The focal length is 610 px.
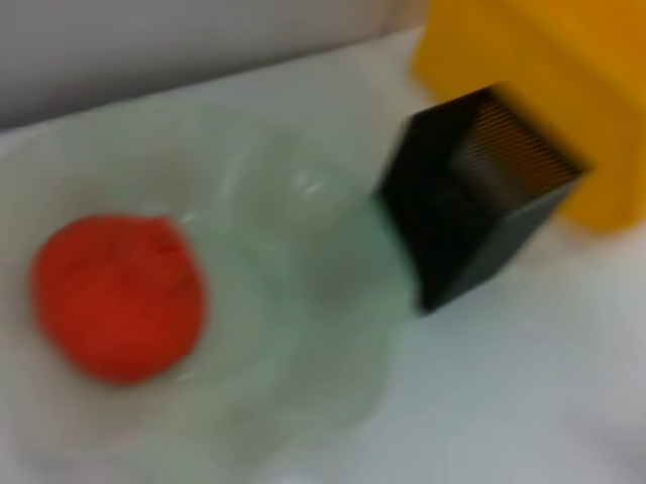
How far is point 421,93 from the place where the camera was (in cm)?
53.0

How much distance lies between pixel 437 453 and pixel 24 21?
1.196 ft

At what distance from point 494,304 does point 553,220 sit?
0.358 feet

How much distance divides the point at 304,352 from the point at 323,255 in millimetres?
65

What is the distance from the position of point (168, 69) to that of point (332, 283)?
0.23 m

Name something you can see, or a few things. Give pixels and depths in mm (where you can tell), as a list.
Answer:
- pen holder (474, 193)
- yellow bin (545, 82): 428 mm

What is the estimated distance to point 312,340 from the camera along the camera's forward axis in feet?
1.18

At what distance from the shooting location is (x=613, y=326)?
435 mm

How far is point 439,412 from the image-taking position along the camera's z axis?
0.36m

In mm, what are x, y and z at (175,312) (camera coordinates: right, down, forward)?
(-72, 35, 316)

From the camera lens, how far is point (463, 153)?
1.293ft

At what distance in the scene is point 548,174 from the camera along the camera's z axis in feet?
1.19

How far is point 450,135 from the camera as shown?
1.254ft

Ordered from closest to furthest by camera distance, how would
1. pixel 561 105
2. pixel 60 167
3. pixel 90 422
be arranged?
pixel 90 422 → pixel 60 167 → pixel 561 105

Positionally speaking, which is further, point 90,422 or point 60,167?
point 60,167

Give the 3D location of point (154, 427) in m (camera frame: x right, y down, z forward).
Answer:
(-0.081, 0.092, 0.312)

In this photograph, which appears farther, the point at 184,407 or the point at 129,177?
the point at 129,177

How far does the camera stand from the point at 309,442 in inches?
12.94
